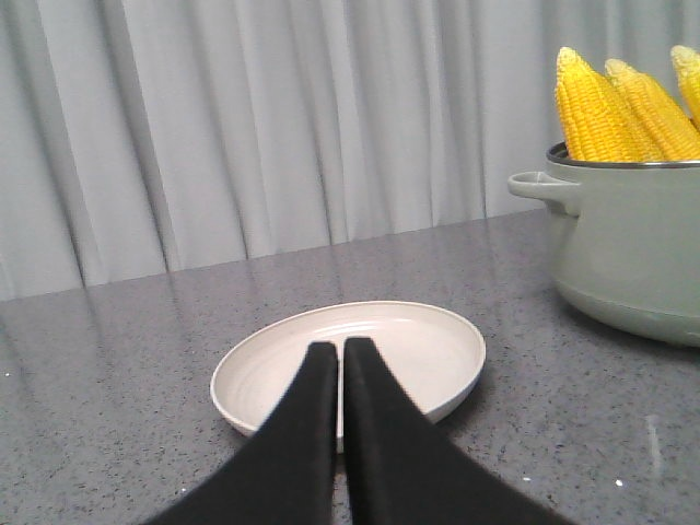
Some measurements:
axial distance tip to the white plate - 25.6 cm
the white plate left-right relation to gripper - right
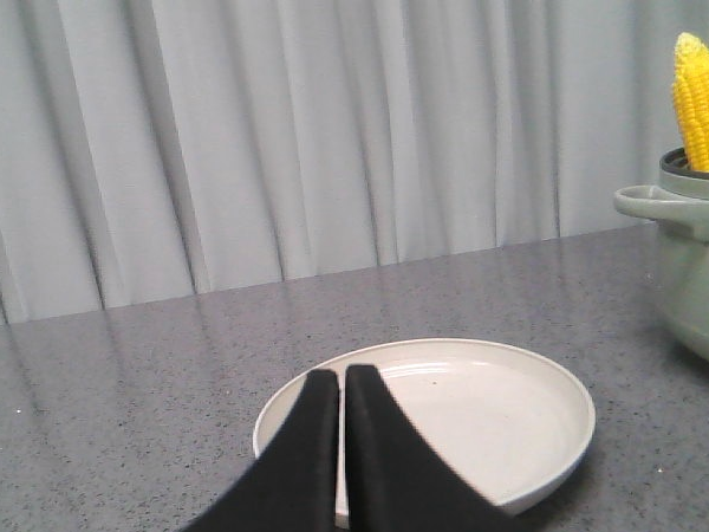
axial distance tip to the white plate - 21.1 cm
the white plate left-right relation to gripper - right
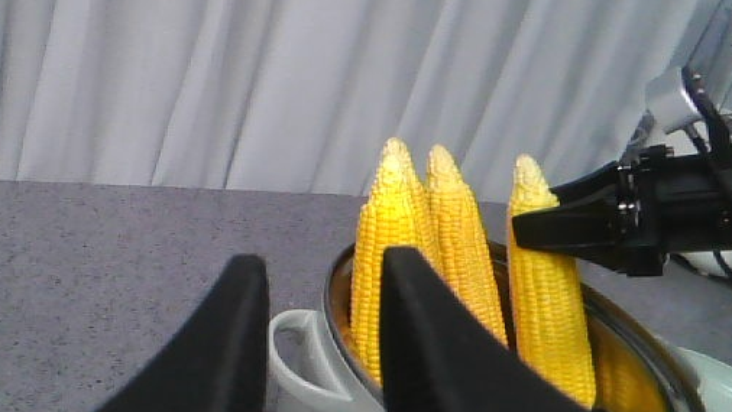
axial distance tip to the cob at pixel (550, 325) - 28.9 cm
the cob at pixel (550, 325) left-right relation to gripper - right
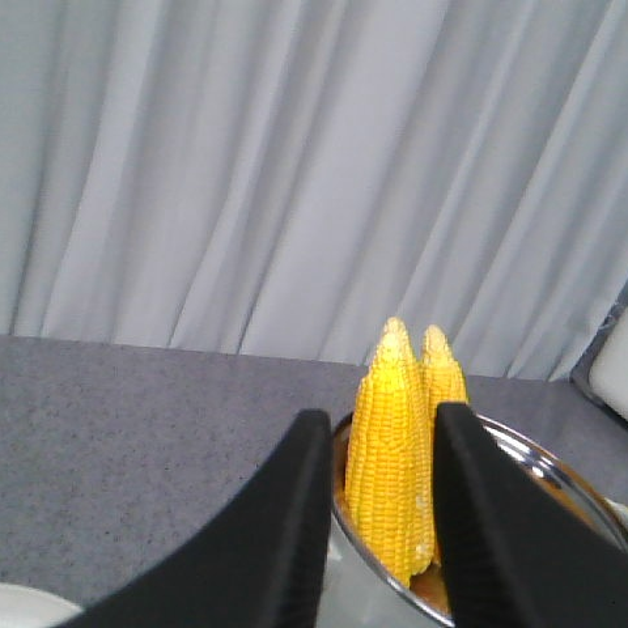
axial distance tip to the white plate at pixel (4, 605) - 19.0 cm
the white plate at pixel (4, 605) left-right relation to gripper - left
